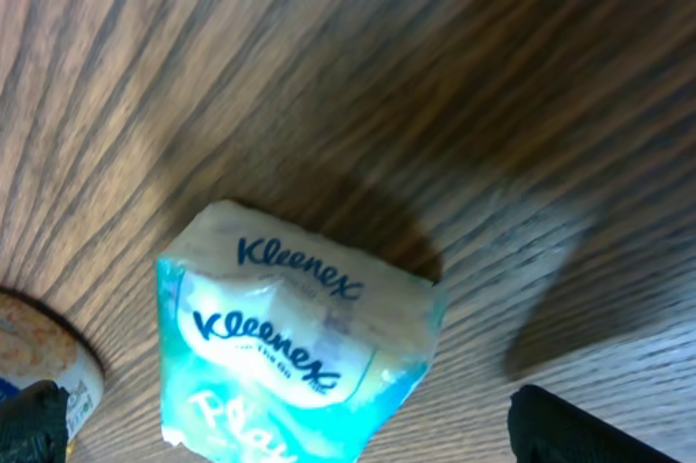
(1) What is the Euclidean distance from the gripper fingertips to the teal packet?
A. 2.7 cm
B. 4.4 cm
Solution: A
